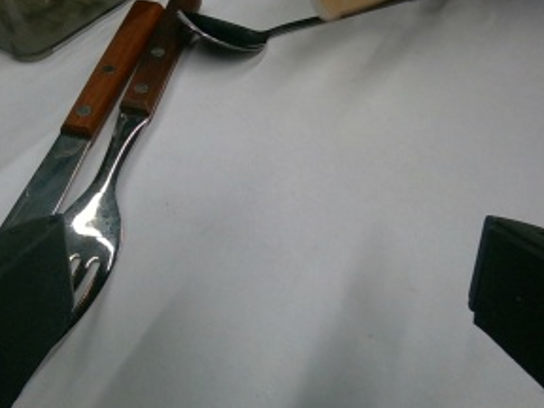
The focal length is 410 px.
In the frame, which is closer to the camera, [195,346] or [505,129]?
[195,346]

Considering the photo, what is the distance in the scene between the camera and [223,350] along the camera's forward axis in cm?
12.2

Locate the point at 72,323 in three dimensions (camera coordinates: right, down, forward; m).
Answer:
(-0.060, 0.036, 0.117)

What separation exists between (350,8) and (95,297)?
151 mm

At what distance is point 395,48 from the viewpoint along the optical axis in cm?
23.0

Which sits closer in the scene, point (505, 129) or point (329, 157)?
point (329, 157)

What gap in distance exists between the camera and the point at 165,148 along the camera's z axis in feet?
0.538

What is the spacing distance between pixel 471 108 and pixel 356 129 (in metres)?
0.064

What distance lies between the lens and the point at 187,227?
0.144m

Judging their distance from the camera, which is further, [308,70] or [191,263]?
[308,70]

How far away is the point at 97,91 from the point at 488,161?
0.170 m

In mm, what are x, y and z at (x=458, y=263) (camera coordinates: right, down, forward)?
(66, 21, 153)

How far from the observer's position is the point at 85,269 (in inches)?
5.01

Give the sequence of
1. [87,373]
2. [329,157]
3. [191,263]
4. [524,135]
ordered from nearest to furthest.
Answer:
[87,373]
[191,263]
[329,157]
[524,135]

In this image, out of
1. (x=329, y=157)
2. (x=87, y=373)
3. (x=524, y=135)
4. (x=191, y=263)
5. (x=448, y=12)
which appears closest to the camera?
(x=87, y=373)

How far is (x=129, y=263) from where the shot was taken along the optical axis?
0.436 ft

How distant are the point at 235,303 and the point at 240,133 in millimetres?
76

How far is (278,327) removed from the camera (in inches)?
5.07

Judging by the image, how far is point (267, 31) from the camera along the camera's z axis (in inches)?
8.64

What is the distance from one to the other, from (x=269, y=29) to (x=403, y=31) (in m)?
0.079

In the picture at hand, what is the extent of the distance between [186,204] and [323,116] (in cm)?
7.9

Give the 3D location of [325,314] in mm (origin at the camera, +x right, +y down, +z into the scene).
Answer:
(17, 35, 134)

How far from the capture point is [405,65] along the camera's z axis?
0.222 metres
